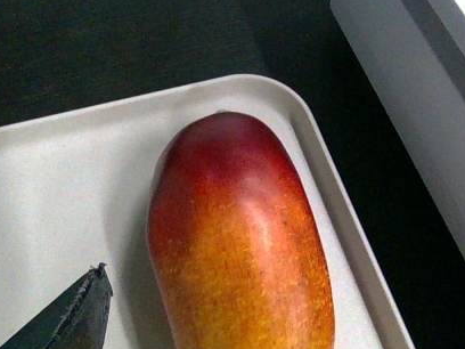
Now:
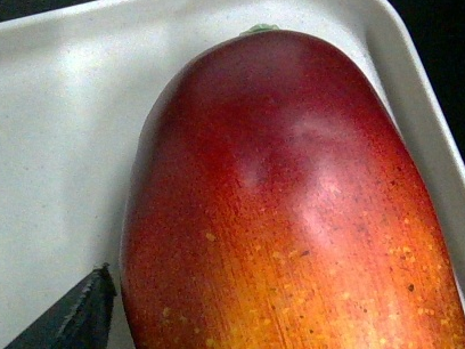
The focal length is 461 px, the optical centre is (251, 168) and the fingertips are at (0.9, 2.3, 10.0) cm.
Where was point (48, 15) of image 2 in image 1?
[98, 107]
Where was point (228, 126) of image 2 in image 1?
[203, 155]
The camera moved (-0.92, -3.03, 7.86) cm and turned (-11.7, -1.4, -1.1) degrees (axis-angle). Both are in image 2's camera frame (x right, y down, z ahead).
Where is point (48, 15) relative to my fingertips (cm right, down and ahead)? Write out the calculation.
Match in image 1: (98, 107)
Lens distortion: small
With the camera's turn undone = (98, 107) rotated by (11.7, 1.4, 1.1) degrees = (105, 5)
Disparity in x = 105 − 48 = 57 px
Pixels from centre = 105 − 251 = -146 px
Depth = (focal length × move right − pixels from centre × move ahead) / disparity = (461 × (-0.92) − (-146) × 7.86) / 57 = (-424.12 − (-1147.56)) / 57 = 723.44 / 57 = 12.7 cm
Right of the camera = (x − centre x) × depth / focal length = (48 − 251) × 12.7 / 461 = -5.6 cm
Down from the camera = (y − centre y) × depth / focal length = (15 − 168) × 12.7 / 461 = -4.2 cm
Offset = (right, down, depth) − fingertips = (-5.6, -4.2, 12.7) − (0.9, 2.3, 10.0) = (-6.5, -6.5, 2.7) cm
Would closing now pinch that exact spot? no
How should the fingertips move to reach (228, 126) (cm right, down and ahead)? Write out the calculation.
Match in image 1: (203, 155)
Lens distortion: small
With the camera's turn undone = (203, 155) rotated by (11.7, 1.4, 1.1) degrees = (214, 58)
Disparity in y = 58 − 126 = -68 px
Pixels from centre = 58 − 168 = -110 px
Depth = (focal length × move down − pixels from centre × move ahead) / disparity = (461 × (-3.03) − (-110) × 7.86) / (-68) = (-1396.83 − (-864.6)) / (-68) = -532.23 / (-68) = 7.8 cm
Right of the camera = (x − centre x) × depth / focal length = (228 − 251) × 7.8 / 461 = -0.4 cm
Down from the camera = (y − centre y) × depth / focal length = (126 − 168) × 7.8 / 461 = -0.7 cm
Offset = (right, down, depth) − fingertips = (-0.4, -0.7, 7.8) − (0.9, 2.3, 10.0) = (-1.3, -3.0, -2.2) cm
Would closing now pinch that exact spot? no
